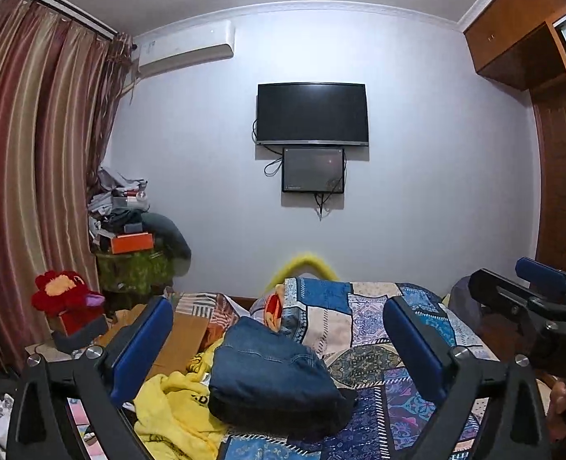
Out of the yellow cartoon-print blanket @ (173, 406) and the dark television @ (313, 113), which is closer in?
The yellow cartoon-print blanket
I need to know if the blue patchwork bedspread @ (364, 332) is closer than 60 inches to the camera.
Yes
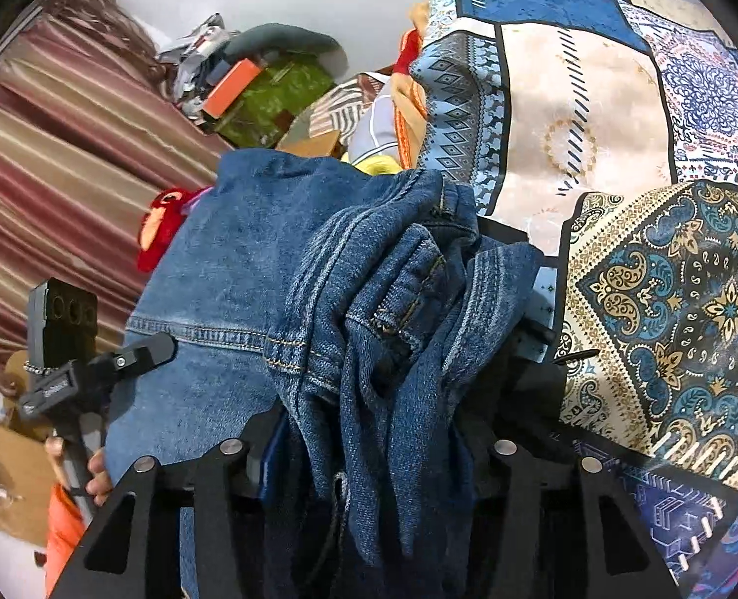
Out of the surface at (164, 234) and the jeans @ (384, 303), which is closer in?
The jeans @ (384, 303)
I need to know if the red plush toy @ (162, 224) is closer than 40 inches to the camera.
Yes
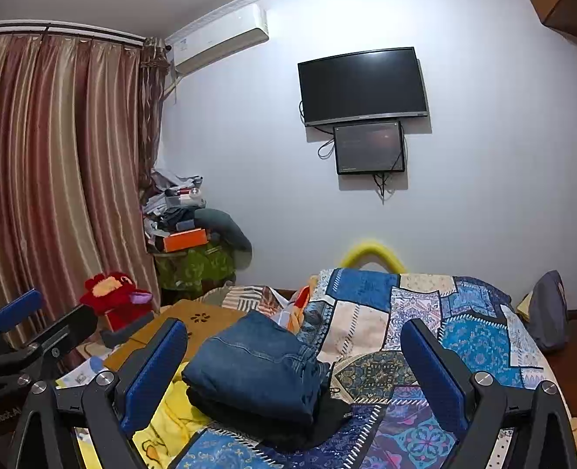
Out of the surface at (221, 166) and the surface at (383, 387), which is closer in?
The surface at (383, 387)
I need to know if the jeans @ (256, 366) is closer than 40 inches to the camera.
Yes
